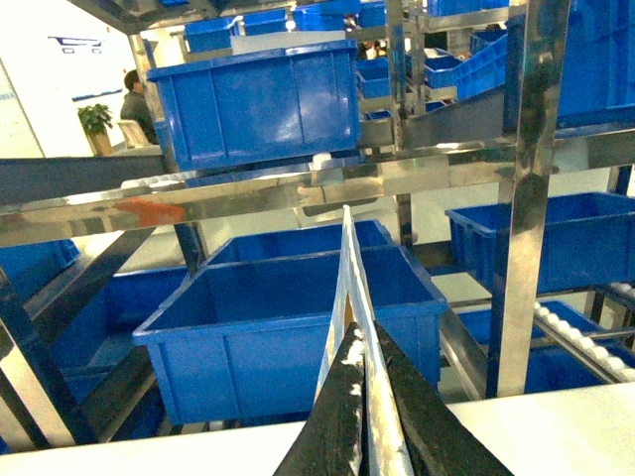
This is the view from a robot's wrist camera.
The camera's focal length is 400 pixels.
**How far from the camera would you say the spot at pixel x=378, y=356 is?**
8.2 cm.

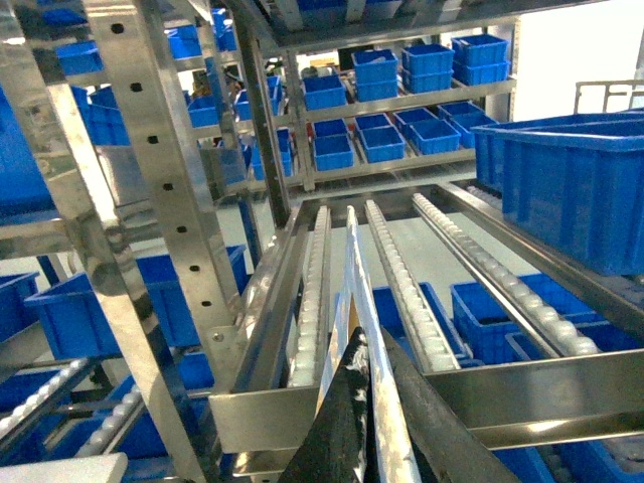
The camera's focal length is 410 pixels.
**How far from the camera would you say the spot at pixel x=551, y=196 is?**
62.3 cm.

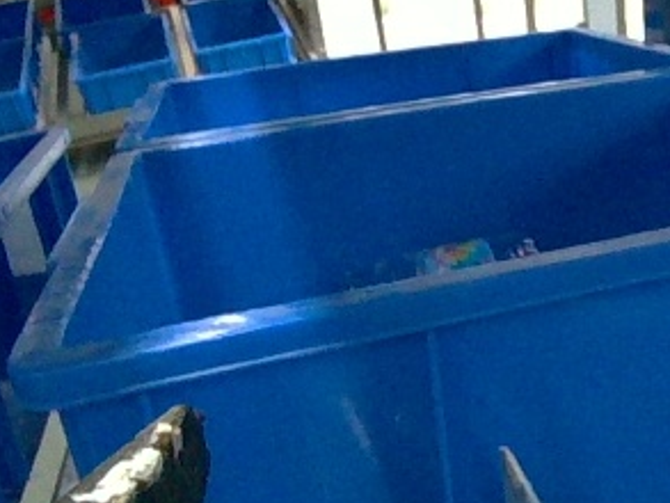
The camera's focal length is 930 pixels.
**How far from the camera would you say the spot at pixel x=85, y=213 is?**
51.4 cm.

